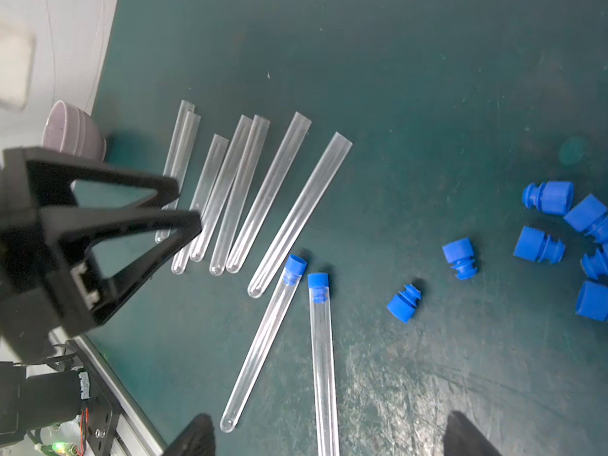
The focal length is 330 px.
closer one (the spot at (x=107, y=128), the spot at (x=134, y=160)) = The spot at (x=134, y=160).
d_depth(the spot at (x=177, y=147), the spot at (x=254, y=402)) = 14.7 cm.
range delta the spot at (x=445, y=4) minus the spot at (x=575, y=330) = 7.8 cm.
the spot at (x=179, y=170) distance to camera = 42.3 cm.
